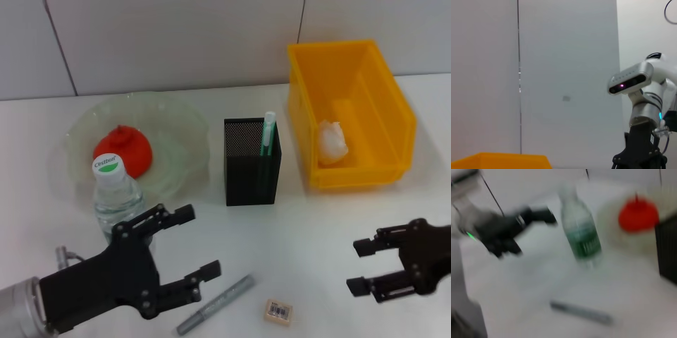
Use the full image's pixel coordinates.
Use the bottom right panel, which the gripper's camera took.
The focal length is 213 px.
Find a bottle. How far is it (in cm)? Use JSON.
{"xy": [581, 236], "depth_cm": 38.7}
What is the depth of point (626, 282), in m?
0.368
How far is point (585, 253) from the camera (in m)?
0.413
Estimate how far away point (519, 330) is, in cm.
36.3
